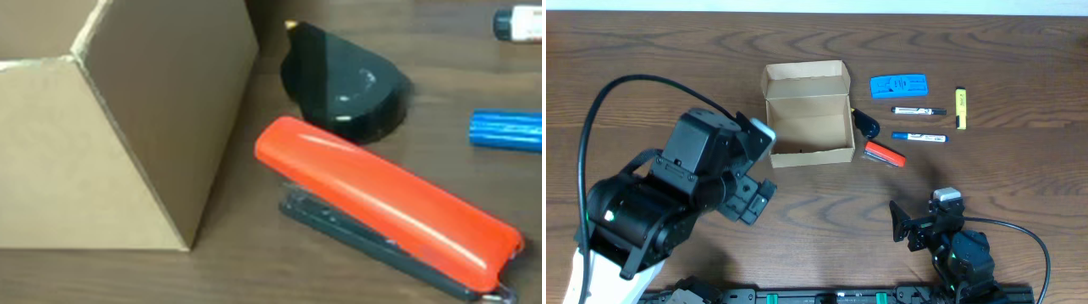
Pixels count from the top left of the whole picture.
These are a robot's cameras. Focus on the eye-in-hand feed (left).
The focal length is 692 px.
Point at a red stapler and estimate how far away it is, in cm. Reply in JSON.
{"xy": [392, 207], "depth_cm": 23.4}
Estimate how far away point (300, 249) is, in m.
0.274
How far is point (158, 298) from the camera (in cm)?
27.3
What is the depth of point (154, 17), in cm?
25.6
